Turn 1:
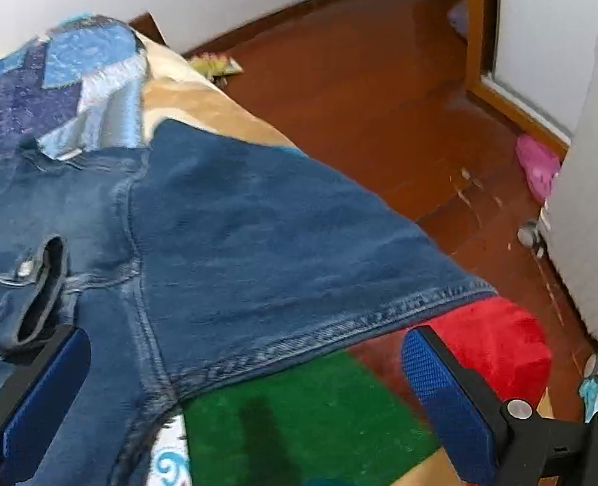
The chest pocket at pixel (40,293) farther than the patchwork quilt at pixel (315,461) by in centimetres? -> Approx. 7.6 centimetres
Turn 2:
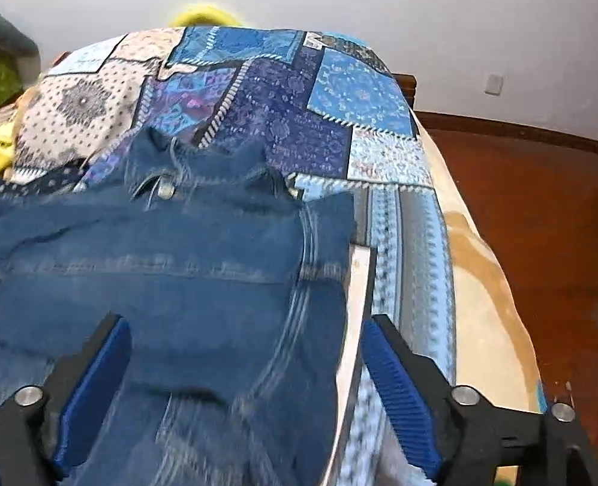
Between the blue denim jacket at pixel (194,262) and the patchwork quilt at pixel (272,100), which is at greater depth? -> The patchwork quilt
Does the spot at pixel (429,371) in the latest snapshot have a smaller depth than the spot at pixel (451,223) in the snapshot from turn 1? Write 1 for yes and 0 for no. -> 1
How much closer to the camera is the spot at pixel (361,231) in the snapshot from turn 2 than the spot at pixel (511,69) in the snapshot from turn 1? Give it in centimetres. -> 44.3 centimetres
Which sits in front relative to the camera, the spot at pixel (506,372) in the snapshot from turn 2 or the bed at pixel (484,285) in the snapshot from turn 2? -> The spot at pixel (506,372) in the snapshot from turn 2
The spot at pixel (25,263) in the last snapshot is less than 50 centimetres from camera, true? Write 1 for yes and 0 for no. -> 1
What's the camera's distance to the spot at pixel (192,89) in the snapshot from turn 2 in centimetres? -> Approx. 56.8 centimetres
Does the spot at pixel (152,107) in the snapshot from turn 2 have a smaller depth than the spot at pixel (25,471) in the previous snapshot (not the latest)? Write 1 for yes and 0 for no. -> 0
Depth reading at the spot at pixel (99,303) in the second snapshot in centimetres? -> Approx. 30.4 centimetres
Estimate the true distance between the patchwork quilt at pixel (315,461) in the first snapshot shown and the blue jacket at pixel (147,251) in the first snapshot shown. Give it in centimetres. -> Approx. 16.3 centimetres
